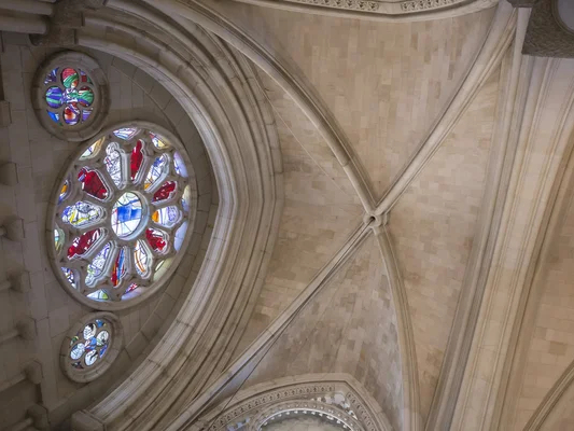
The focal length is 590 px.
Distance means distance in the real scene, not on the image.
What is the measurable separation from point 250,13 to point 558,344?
568 centimetres

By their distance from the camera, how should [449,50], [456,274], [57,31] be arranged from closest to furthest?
[57,31] → [449,50] → [456,274]

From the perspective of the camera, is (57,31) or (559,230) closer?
(57,31)

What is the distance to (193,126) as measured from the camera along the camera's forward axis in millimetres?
9301

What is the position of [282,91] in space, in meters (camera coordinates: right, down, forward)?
(-0.06, -1.75, 8.36)

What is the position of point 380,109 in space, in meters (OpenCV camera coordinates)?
(1.26, -1.43, 7.99)

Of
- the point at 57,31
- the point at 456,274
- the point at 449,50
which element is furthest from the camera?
the point at 456,274

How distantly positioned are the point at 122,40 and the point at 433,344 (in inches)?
226

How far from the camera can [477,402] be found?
7546 millimetres

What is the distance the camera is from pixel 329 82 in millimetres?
7907

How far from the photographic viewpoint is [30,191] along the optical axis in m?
6.97

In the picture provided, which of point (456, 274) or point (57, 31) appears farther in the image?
point (456, 274)

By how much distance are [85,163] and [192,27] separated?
2256mm

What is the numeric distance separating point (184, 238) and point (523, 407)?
217 inches

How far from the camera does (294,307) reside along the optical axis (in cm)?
924

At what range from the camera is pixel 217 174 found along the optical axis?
957 centimetres

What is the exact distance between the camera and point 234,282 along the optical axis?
9.60 meters

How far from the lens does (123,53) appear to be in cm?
732

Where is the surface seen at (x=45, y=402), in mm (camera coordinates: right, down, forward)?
(-3137, 2429, 7669)

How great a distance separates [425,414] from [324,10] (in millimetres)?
5346

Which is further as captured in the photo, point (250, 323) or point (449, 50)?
point (250, 323)

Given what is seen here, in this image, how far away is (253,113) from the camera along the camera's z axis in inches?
350

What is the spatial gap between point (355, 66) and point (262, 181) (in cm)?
268
